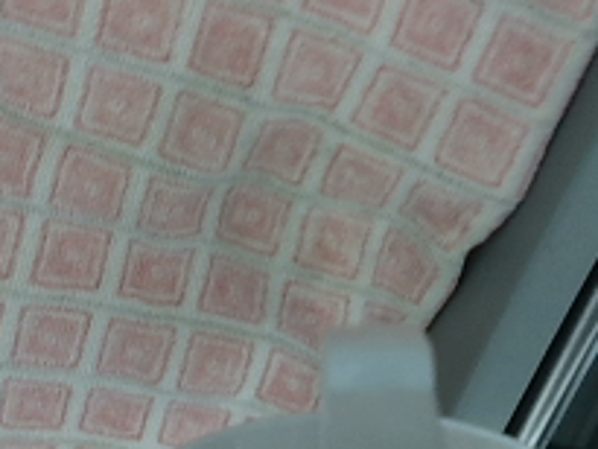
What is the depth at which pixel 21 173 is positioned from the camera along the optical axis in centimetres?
22.1

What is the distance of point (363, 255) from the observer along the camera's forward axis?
23.6 cm

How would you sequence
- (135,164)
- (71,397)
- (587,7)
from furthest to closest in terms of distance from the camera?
(71,397) > (135,164) > (587,7)

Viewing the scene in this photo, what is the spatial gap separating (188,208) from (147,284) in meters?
0.025

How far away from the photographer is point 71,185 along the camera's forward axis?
8.79 inches

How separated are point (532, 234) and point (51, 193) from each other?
11.9 cm

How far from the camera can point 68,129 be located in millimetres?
221

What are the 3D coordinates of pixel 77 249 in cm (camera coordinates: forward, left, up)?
(23.2, 5.7, -0.6)

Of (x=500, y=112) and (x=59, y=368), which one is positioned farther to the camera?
(x=59, y=368)

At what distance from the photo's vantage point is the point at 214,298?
0.242m

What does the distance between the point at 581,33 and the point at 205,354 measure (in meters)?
0.127

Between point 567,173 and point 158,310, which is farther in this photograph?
point 158,310

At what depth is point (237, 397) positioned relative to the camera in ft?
0.827

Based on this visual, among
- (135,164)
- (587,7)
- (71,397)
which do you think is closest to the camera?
(587,7)

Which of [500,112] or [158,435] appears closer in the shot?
[500,112]

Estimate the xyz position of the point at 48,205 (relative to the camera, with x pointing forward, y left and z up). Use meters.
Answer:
(0.225, 0.063, 0.005)

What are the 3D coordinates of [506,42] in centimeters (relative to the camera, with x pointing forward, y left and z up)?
(20.8, -4.8, 4.3)

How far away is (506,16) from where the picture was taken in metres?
0.206

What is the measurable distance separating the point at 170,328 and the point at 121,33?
0.080 meters

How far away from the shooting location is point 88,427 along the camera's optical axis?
0.254 meters

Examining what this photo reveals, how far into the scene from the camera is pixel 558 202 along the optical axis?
0.209 metres

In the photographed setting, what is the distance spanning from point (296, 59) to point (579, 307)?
0.092m

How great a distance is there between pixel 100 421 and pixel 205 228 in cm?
6.6
